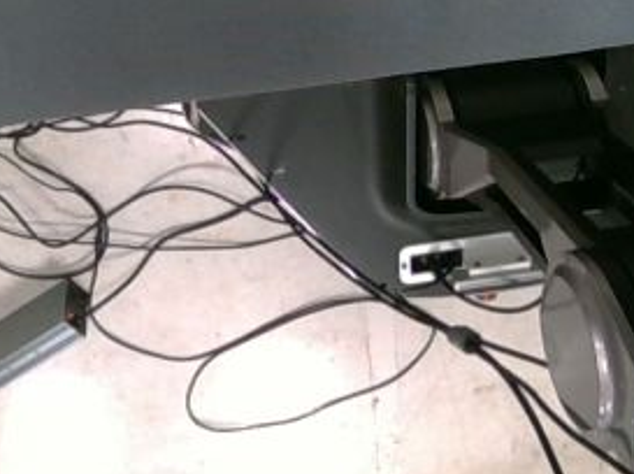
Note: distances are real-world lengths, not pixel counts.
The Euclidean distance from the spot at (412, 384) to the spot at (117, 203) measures 61 cm.
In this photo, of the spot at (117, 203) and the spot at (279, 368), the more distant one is the spot at (279, 368).
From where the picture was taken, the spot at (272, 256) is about 135 cm away.
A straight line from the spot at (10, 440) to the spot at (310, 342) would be 54 cm long.
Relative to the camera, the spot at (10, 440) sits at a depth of 152 cm.
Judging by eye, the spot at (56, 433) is 152 cm from the camera.
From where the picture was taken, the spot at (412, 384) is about 157 cm away.
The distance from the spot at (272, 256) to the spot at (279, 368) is 24 cm.
